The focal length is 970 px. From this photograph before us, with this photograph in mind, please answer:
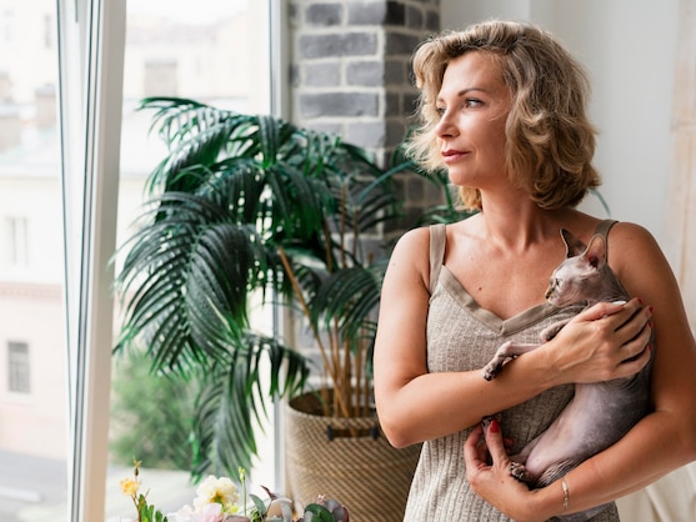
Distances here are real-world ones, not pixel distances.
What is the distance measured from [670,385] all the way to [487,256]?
34 centimetres

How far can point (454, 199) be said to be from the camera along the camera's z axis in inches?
112

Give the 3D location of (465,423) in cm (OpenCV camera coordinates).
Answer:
(18, 25, 146)

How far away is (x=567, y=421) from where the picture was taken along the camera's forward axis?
1431 mm

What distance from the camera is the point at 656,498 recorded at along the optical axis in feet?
8.16

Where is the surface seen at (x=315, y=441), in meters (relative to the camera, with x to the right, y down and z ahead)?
(-0.09, 0.49, 2.66)

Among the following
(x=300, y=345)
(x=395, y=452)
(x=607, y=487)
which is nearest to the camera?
(x=607, y=487)

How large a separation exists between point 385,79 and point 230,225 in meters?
0.88

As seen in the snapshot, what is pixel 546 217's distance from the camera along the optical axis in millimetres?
1574

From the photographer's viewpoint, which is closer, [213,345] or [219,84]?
[213,345]

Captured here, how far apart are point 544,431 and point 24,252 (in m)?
1.32

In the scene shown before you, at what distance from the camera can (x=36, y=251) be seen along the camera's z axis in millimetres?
2275

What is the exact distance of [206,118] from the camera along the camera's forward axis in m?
2.54

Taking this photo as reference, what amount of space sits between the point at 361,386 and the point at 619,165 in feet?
3.75

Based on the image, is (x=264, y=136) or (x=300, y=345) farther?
(x=300, y=345)

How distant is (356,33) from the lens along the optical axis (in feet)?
9.79

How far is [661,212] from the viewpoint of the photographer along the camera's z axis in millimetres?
3247

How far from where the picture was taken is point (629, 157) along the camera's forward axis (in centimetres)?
326

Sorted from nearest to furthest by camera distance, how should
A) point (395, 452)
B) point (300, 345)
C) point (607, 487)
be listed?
point (607, 487), point (395, 452), point (300, 345)

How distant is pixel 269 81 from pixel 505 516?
6.45 ft

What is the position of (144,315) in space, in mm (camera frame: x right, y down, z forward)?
(-471, 126, 2251)

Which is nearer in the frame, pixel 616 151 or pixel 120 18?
pixel 120 18

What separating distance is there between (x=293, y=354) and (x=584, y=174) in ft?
4.21
